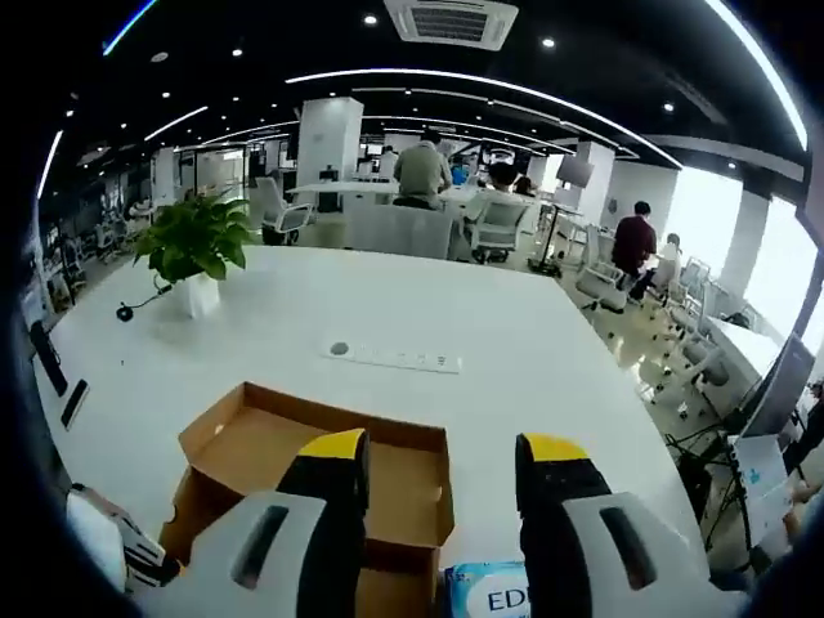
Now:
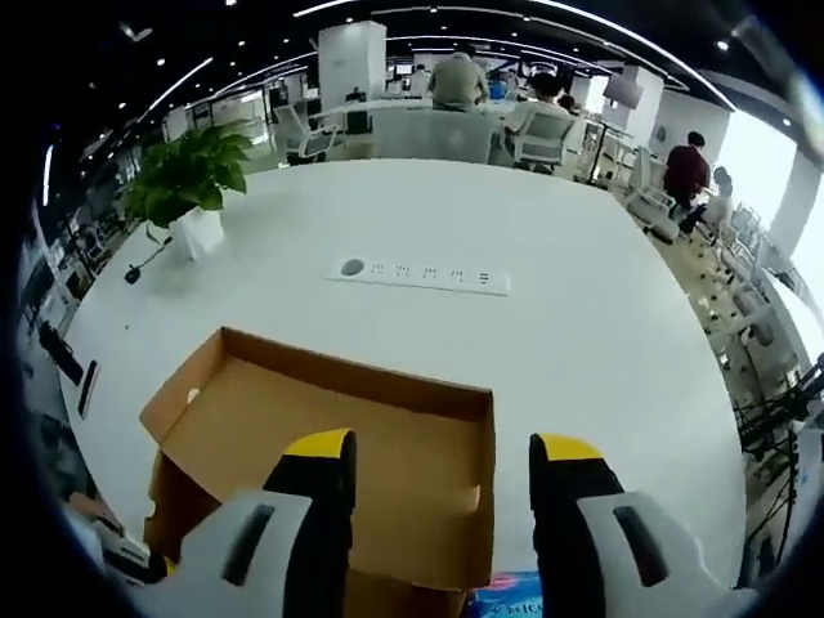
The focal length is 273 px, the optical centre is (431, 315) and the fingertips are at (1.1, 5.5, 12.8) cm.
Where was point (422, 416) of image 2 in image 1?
[397, 449]
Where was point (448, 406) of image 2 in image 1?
[415, 440]
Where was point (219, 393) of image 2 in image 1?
[240, 429]
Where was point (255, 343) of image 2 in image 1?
[270, 395]
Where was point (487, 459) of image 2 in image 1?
[444, 472]
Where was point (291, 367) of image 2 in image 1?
[298, 414]
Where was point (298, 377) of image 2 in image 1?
[302, 422]
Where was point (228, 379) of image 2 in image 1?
[246, 420]
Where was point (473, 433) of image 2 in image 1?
[433, 458]
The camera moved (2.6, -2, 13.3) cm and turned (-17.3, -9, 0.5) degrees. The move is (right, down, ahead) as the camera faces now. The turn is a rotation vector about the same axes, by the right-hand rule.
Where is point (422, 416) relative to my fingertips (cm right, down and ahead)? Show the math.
Match in image 1: (397, 449)
Lens distortion: too large to triangulate
Estimated depth ≈ 23.6 cm
Right of the camera ≈ -0.8 cm
Down from the camera ≈ 9.2 cm
From the fingertips = (right, down, depth) - fingertips = (-0.8, 9.2, 23.6) - (1.1, 5.5, 12.8) = (-1.9, 3.7, 10.8) cm
Between the fingers? no
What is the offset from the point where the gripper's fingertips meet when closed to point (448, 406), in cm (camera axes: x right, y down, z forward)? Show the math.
Match in image 1: (415, 440)
Lens distortion: too large to triangulate
Estimated depth ≈ 23.5 cm
Right of the camera ≈ 1.5 cm
Down from the camera ≈ 8.1 cm
From the fingertips = (right, down, depth) - fingertips = (1.5, 8.1, 23.5) - (1.1, 5.5, 12.8) = (0.4, 2.6, 10.7) cm
Between the fingers? no
